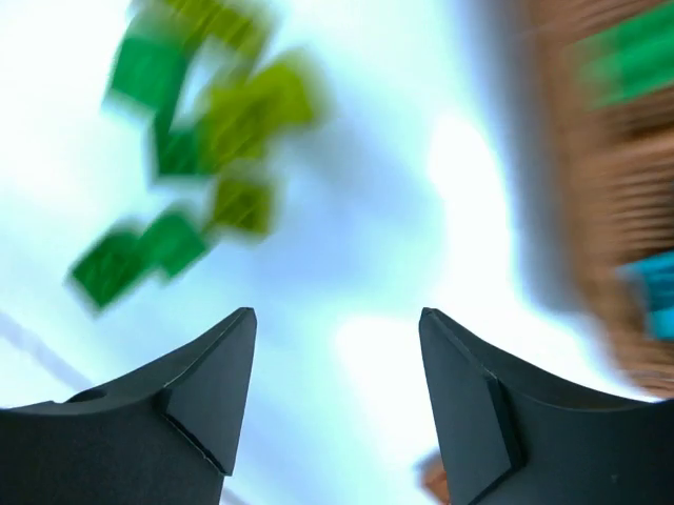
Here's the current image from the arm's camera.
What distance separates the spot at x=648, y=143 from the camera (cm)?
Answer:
Approximately 19.0 centimeters
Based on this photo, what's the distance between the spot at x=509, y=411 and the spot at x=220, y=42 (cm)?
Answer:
Approximately 21.1 centimeters
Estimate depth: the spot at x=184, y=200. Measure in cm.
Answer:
Approximately 24.1 centimeters
